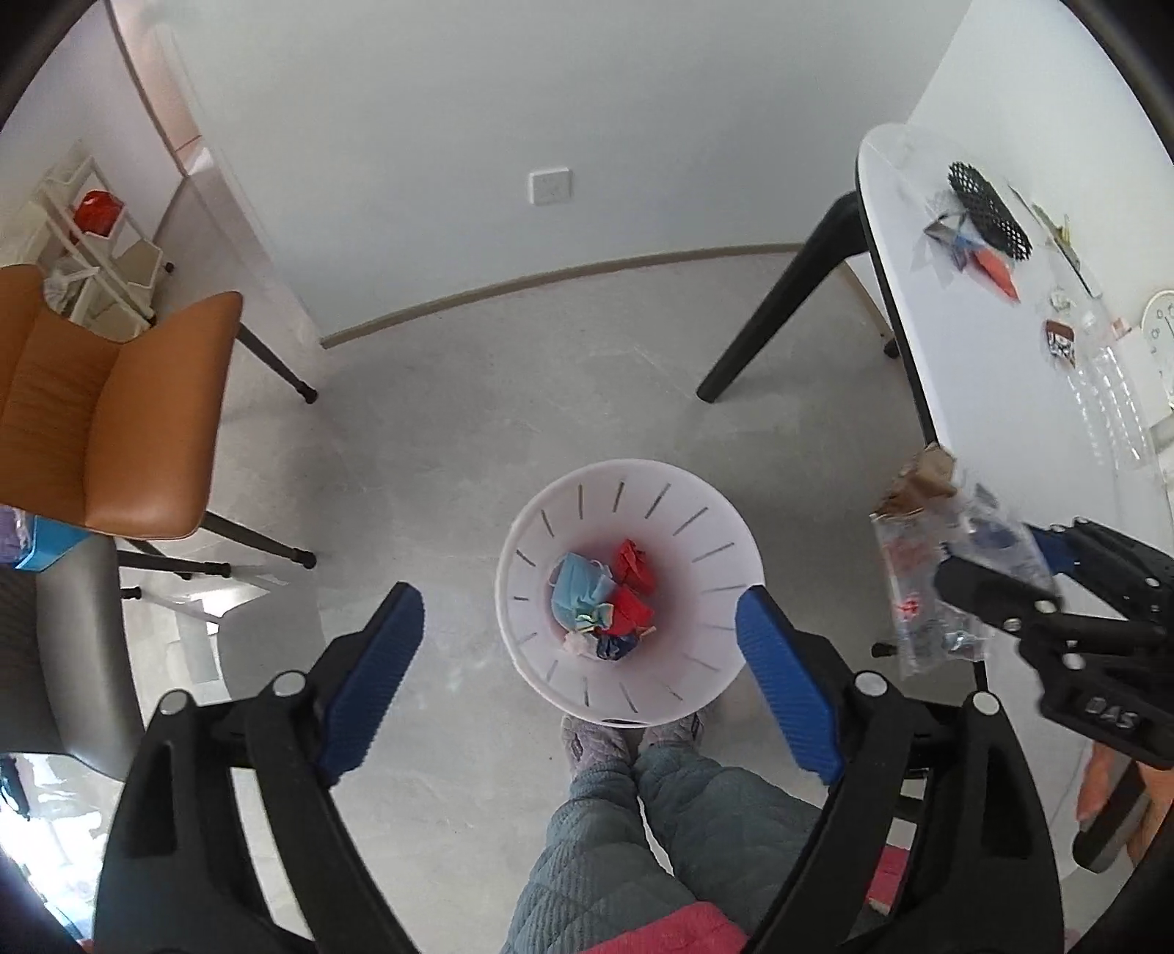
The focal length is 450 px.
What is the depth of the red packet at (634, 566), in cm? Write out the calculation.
Physical size ≈ 6.4 cm
Endpoints: (615, 556), (655, 577)
Size in pixels = √((655 - 615)² + (577 - 556)²) = 45 px
Depth = focal length × physical size / size in pixels = 450 × 6.4 / 45 = 64.0 cm
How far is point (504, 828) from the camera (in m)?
0.75
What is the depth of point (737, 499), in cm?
100.2
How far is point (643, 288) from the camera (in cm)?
117.1
